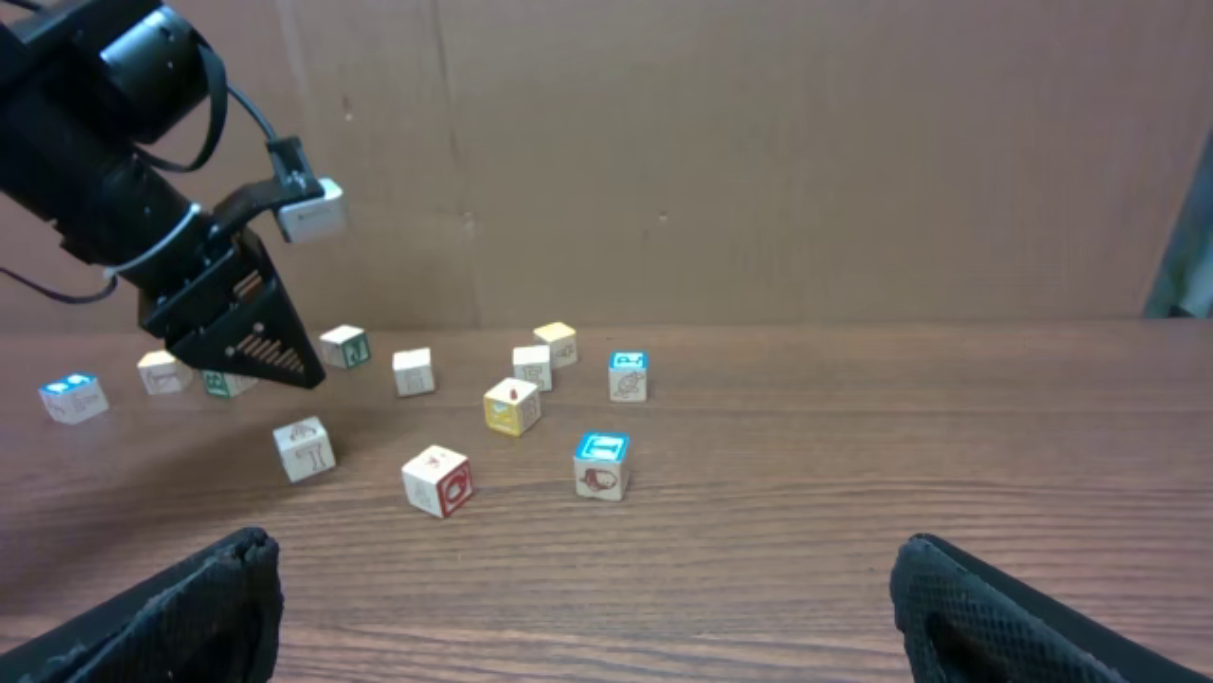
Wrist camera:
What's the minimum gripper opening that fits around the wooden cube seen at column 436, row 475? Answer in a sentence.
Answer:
For the wooden cube seen at column 436, row 475, the width is 44 mm.
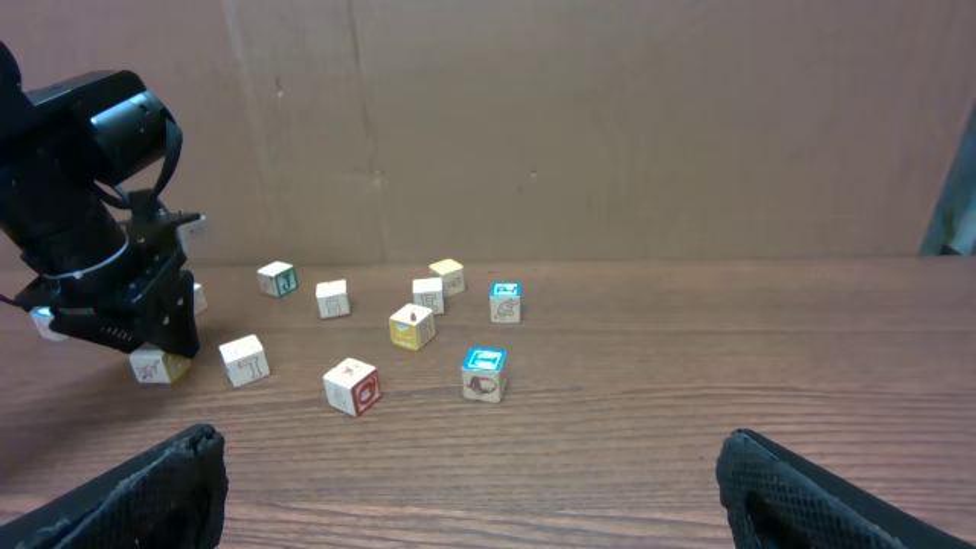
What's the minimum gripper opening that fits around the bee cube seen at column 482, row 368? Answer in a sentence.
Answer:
For the bee cube seen at column 482, row 368, the width is 33 mm.
